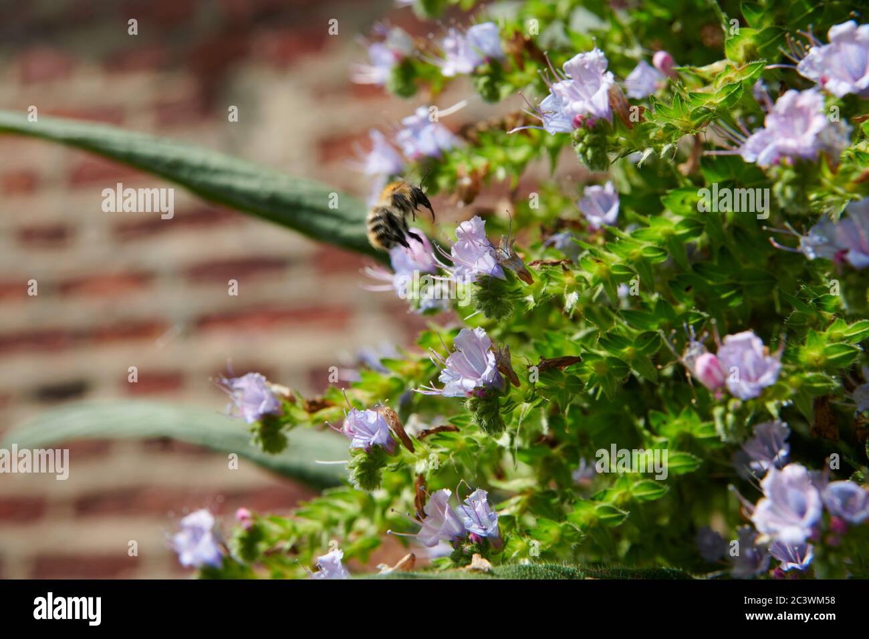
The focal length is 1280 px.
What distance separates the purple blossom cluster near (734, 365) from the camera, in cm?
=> Close to 26 cm.
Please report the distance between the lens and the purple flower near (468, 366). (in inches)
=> The camera is 11 in from the purple flower near (468, 366).
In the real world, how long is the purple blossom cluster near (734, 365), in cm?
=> around 2 cm
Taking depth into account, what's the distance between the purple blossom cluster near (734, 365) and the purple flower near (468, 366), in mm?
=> About 56 mm apart.
